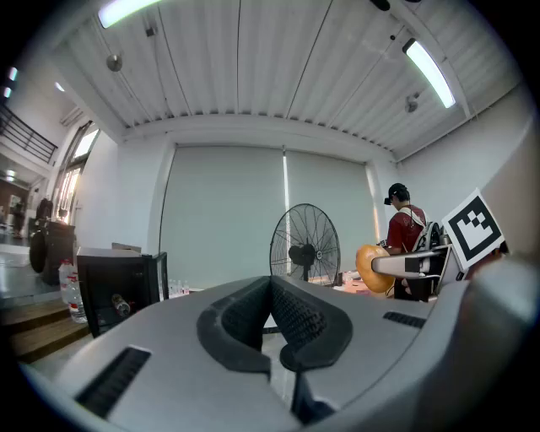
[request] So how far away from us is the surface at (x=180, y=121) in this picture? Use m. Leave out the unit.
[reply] 1.57
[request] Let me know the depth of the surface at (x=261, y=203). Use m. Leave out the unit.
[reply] 1.86
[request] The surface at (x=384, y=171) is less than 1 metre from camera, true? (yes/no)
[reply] No
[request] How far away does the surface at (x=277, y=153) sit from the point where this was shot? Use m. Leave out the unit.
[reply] 2.08
